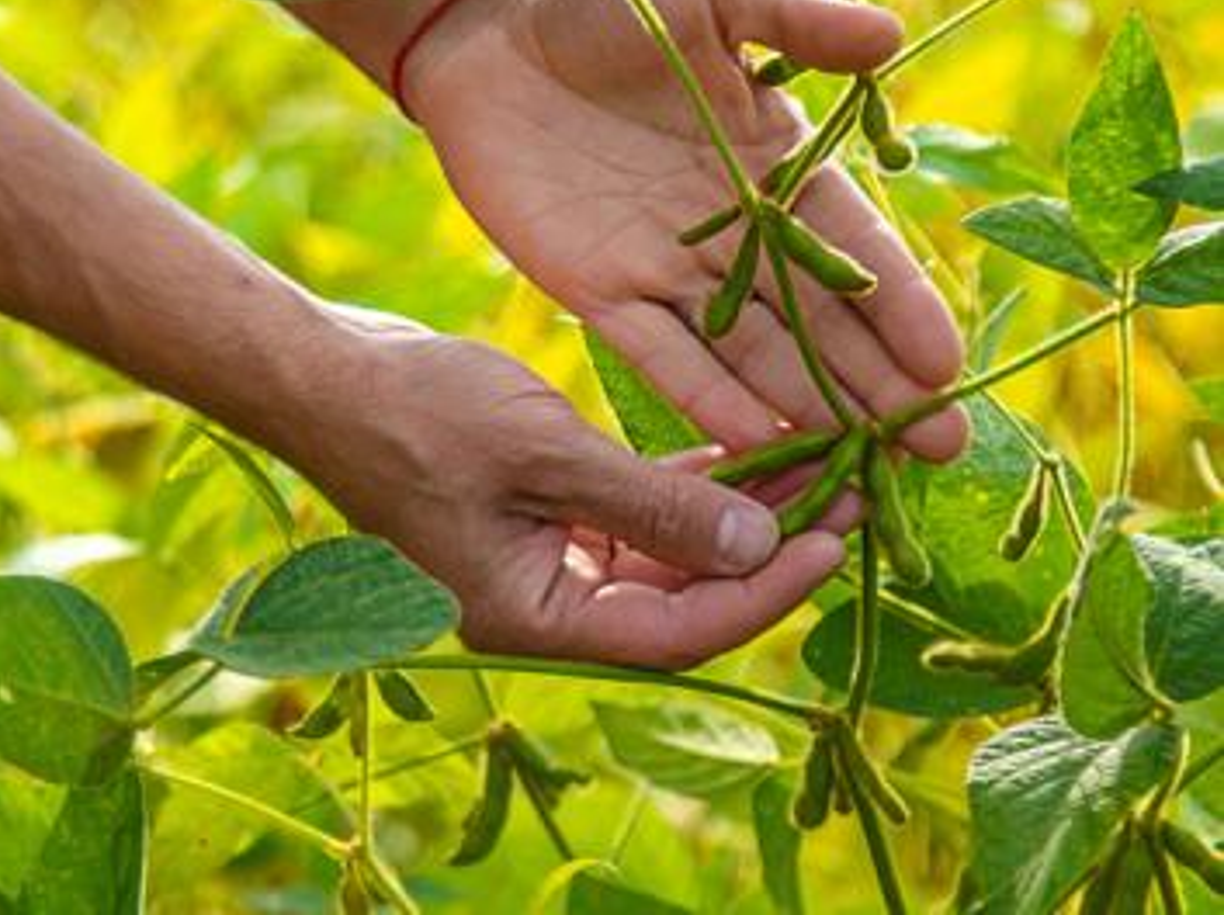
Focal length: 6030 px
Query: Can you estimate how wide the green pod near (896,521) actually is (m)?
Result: Close to 0.01m.
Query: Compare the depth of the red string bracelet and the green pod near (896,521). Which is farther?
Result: Looks like the red string bracelet.
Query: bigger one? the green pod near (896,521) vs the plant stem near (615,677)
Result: The plant stem, by longest dimension.
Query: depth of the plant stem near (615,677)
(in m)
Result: 1.70m.
